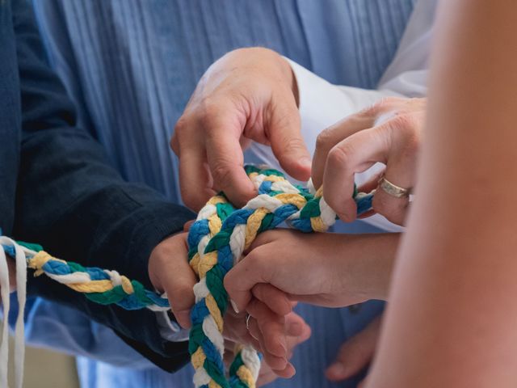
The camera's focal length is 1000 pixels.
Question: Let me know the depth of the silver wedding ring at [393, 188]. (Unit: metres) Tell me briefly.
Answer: The depth of the silver wedding ring at [393, 188] is 0.593 m.

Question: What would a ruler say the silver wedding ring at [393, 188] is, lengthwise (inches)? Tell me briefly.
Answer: End to end, the silver wedding ring at [393, 188] spans about 0.8 in.

